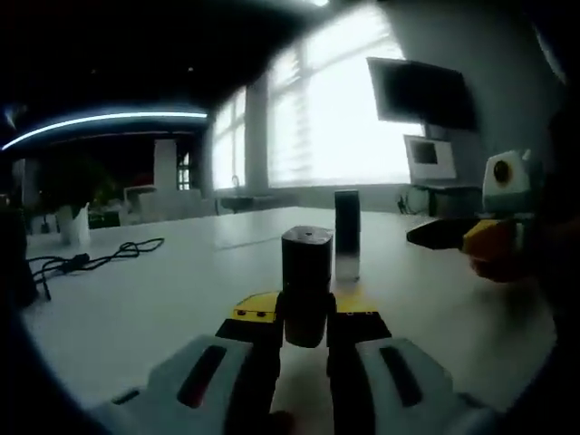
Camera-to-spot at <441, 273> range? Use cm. 23
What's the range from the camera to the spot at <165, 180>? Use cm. 389
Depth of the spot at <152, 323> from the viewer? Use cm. 15
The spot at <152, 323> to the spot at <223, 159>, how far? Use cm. 356
